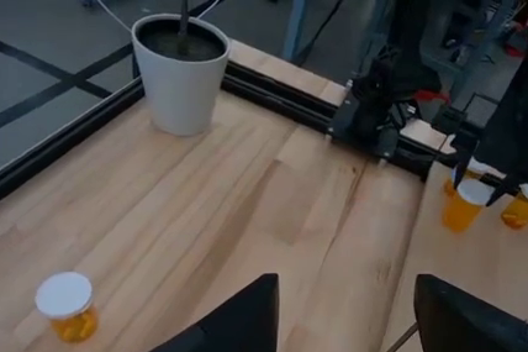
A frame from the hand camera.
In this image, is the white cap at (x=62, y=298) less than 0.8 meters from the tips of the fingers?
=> yes
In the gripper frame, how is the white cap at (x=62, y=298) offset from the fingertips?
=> 0.243 meters to the left / 0.131 meters down / 0.221 meters forward
